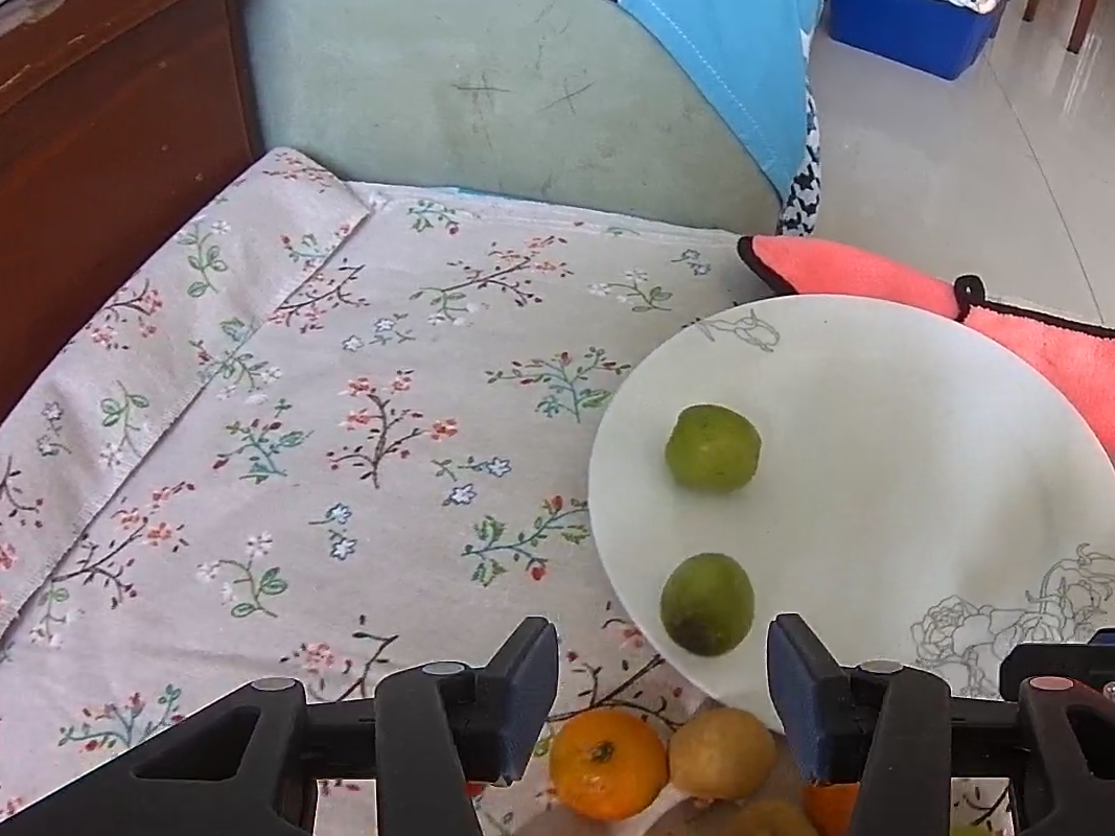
Input: In the picture, is moving to the wooden headboard at column 82, row 86 from the centre a move towards or away from the right edge?
Output: away from
Input: If the left and right halves of the photo were swapped, would the part of the flowery cloth at column 390, row 388 end up in the right half?
Output: yes
Input: Suppose the wooden headboard at column 82, row 86 gets flicked horizontally so it leaves the picture as soon as possible. Does it go right or left?
Output: left
Input: Mirror this picture across its vertical midline: is the flowery cloth at column 390, row 388 now right or left of centre?
Output: right
